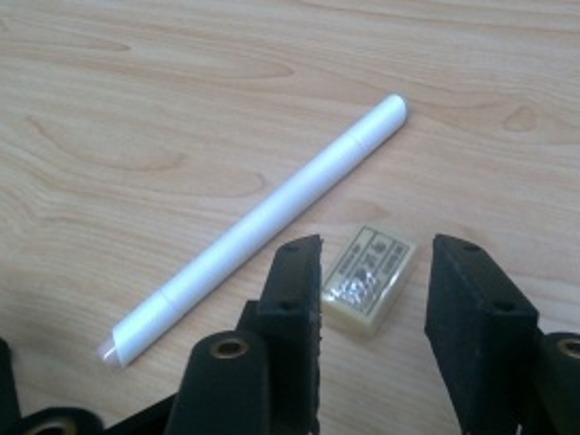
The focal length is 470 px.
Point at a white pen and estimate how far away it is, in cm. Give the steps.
Location: (256, 227)
Opposite edges: (105, 359), (403, 100)
Size in the image = √((403 - 105)² + (359 - 100)²) = 395 px
Actual size ≈ 14.4 cm
Distance = focal length × actual size / size in the image = 470 × 14.4 / 395 = 17.1 cm
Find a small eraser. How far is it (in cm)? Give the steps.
Location: (365, 280)
Opposite edges: (341, 322), (390, 235)
Size in the image = √((390 - 341)² + (322 - 235)²) = 100 px
Actual size ≈ 3.3 cm
Distance = focal length × actual size / size in the image = 470 × 3.3 / 100 = 15.5 cm
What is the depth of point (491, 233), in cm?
16.3
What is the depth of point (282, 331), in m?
0.076
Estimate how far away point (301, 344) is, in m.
0.077
